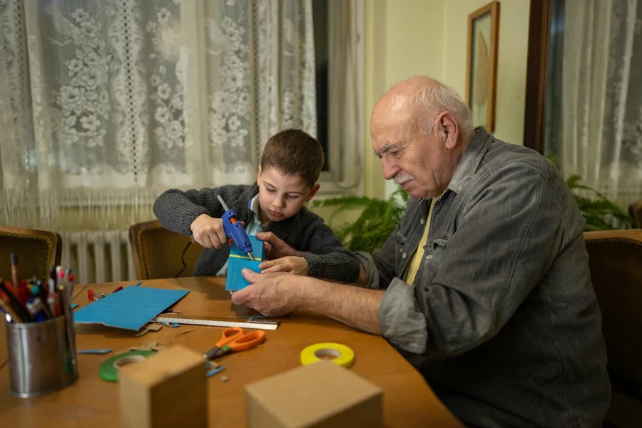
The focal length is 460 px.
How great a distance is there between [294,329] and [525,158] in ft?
2.26

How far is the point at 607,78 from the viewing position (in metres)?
1.94

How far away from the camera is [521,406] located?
103 centimetres

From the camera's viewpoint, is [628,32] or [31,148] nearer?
[628,32]

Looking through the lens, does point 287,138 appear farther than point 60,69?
No

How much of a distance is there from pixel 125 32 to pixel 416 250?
1.89 meters

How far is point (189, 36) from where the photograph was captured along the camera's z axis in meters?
2.38

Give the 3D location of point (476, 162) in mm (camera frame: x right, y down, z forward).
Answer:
(414, -136, 1214)

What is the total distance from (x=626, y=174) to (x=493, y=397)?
1.48 m

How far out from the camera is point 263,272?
1210mm

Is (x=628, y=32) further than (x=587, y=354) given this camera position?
Yes

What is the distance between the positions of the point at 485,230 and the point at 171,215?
101 centimetres

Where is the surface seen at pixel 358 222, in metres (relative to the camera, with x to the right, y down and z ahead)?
(0.20, 0.04, 2.48)

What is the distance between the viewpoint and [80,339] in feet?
3.32

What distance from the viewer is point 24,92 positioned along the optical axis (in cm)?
227

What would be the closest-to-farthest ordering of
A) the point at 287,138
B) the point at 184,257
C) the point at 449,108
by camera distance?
the point at 449,108 < the point at 287,138 < the point at 184,257

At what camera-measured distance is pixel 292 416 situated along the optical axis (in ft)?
1.63

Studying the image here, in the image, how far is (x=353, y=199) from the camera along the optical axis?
2.54m

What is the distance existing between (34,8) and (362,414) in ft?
8.28

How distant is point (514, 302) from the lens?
0.96 m

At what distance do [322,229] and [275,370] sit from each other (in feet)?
2.84

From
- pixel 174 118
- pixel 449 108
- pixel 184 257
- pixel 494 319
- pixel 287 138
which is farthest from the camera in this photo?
pixel 174 118

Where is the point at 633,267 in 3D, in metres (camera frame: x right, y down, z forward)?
(0.82, 0.14, 1.20)
